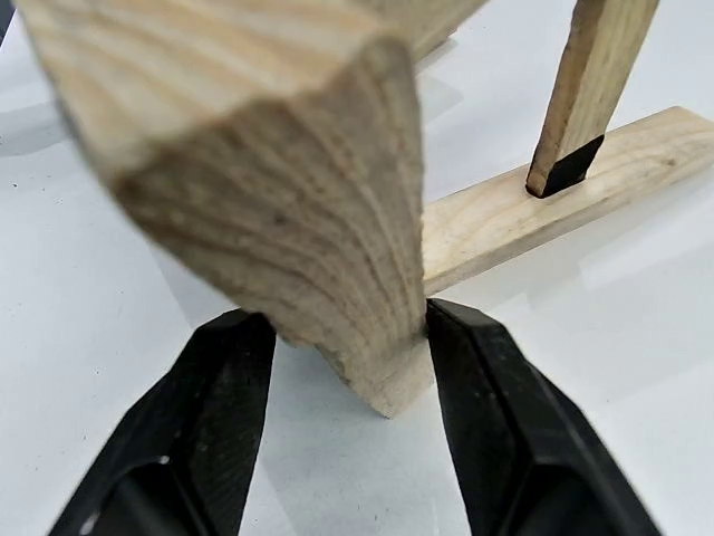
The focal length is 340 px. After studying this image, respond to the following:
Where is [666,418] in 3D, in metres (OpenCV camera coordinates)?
(0.122, 0.050, 0.130)

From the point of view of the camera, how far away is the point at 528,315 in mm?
157

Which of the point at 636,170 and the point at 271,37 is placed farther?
the point at 636,170

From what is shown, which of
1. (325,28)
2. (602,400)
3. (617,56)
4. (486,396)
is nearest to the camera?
(325,28)

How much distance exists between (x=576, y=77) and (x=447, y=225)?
0.067m

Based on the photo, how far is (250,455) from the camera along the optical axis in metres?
0.077

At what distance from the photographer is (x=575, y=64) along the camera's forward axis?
0.108 meters

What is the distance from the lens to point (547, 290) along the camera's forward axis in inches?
6.38

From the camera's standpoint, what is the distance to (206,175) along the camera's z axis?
4.0cm

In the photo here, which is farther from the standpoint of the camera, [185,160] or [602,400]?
[602,400]

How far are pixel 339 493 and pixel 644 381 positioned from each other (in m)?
0.130

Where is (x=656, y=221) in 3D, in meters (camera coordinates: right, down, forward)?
(0.154, -0.035, 0.172)

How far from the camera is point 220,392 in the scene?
62 mm

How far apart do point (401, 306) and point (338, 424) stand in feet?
0.276

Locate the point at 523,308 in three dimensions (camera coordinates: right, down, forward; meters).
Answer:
(0.080, 0.009, 0.159)

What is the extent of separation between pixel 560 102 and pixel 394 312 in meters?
0.108

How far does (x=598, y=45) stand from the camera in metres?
0.101

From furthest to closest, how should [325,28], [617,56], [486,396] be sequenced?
[617,56], [486,396], [325,28]

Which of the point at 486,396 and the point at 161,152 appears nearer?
the point at 161,152

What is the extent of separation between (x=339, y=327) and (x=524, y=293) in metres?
0.130

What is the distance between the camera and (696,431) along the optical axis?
127 millimetres

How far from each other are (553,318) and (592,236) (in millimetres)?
53

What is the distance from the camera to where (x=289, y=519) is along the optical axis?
0.409 feet
